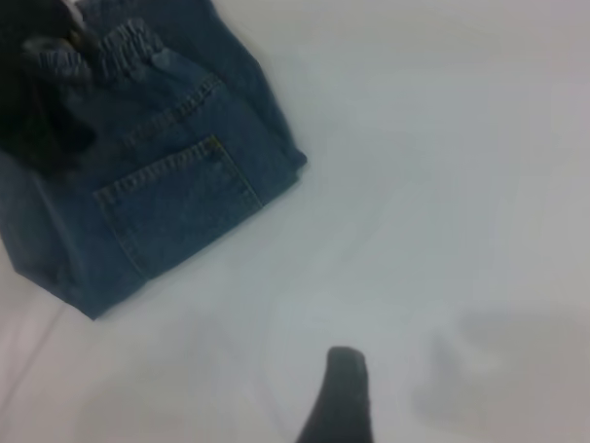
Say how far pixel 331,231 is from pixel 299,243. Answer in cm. About 3.2 cm.
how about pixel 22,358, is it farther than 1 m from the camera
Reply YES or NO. NO.
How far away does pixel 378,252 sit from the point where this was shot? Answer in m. About 0.529 m.
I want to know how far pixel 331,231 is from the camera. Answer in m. About 0.541 m.
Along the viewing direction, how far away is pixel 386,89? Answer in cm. About 56.3 cm.
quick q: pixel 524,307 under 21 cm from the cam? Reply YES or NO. NO.
